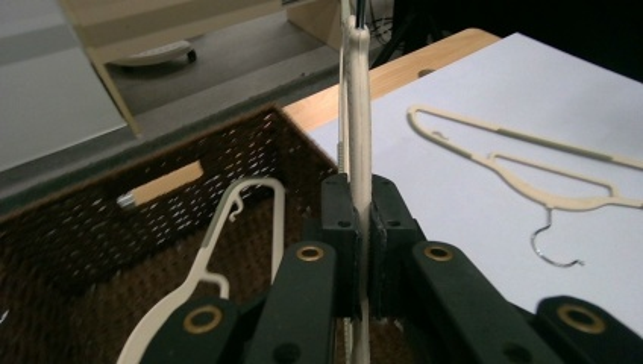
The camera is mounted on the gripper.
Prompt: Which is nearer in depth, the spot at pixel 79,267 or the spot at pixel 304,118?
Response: The spot at pixel 79,267.

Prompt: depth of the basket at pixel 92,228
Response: 11.7in.

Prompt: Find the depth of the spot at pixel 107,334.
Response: 11.8in.

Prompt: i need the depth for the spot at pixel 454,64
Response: 24.2in.

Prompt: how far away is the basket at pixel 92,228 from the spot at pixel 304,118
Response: 13.2in.

